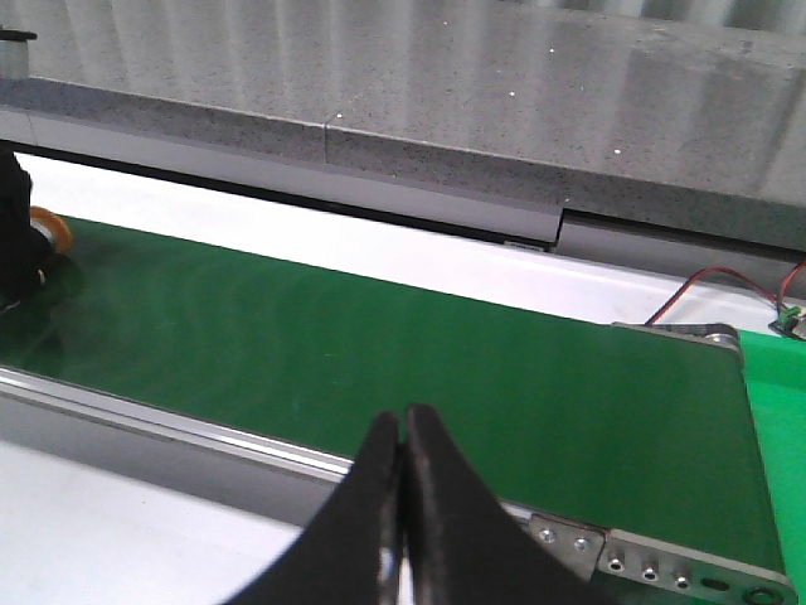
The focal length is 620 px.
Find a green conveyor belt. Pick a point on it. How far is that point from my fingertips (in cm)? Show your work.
Where the fingertips would meet: pixel (414, 458), depth: about 11.7 cm
Green conveyor belt: pixel (606, 425), depth: about 33.5 cm
Forward = object depth - fingertip depth = 33.5 - 11.7 = 21.8 cm
Right of the fingertips: about 10.8 cm
Down from the fingertips: about 4.2 cm
Total distance = sqrt(forward^2 + right^2 + down^2) = sqrt(21.8^2 + 10.8^2 + 4.2^2) = 24.7 cm
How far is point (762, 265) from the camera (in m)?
0.544
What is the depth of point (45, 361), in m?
0.355
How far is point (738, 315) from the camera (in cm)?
52.8
